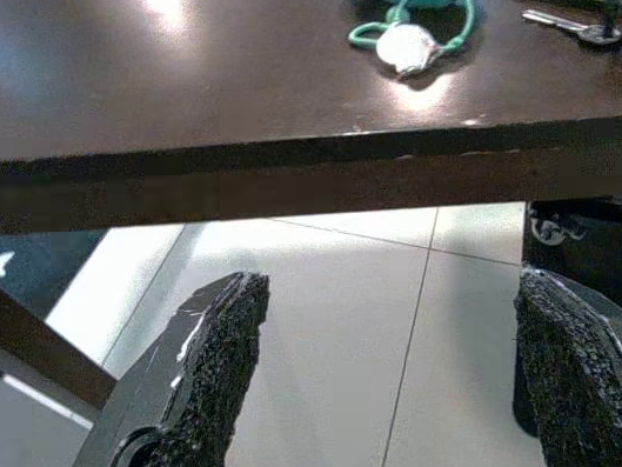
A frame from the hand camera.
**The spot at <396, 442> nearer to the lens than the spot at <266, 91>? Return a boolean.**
False

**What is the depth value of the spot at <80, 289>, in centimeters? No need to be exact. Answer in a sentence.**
I'd estimate 111 centimetres.

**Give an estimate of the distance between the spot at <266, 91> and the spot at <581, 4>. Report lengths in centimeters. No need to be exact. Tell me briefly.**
About 19 centimetres apart.

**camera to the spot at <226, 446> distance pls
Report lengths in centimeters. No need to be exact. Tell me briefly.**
Close to 9 centimetres.

